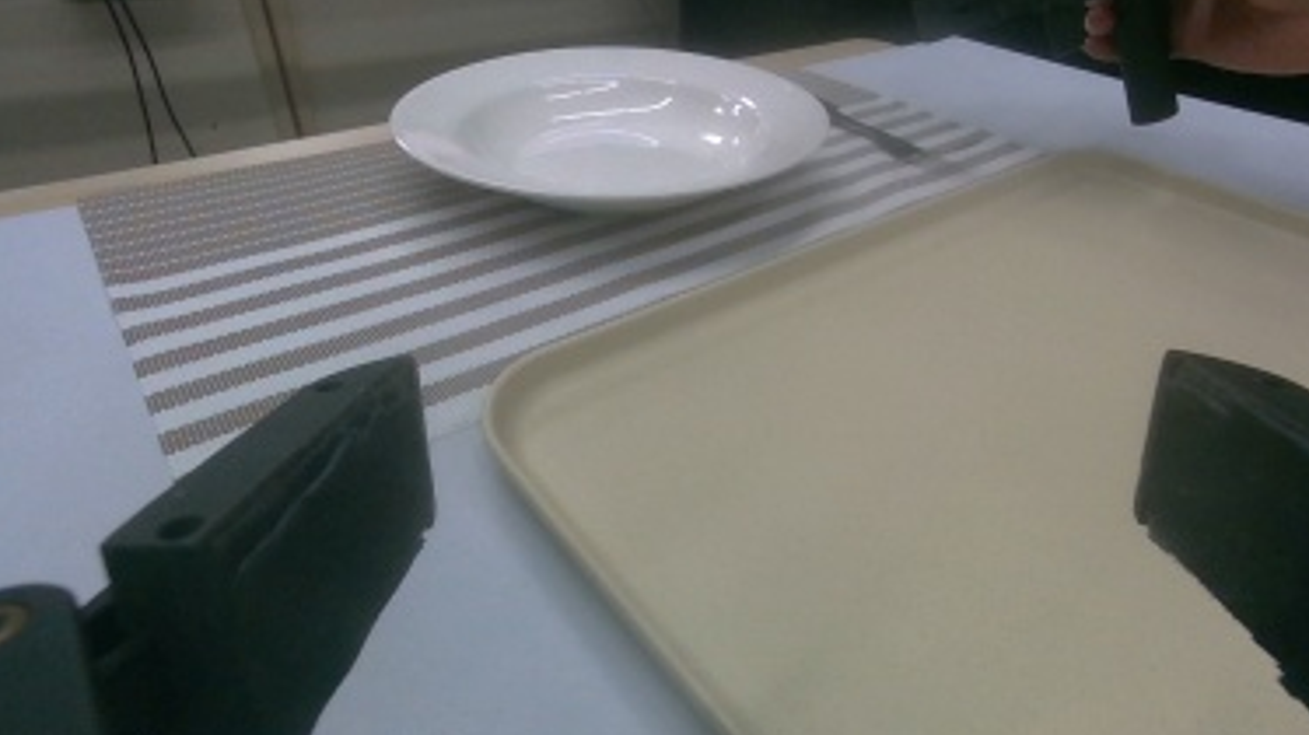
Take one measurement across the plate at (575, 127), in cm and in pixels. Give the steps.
Actual size ~ 20.4 cm
Edge pixels: (393, 129), (827, 129)
Apparent size = 827 - 393 = 434 px
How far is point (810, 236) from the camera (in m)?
0.346
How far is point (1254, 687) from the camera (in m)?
0.169
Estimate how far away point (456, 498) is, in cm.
20.8
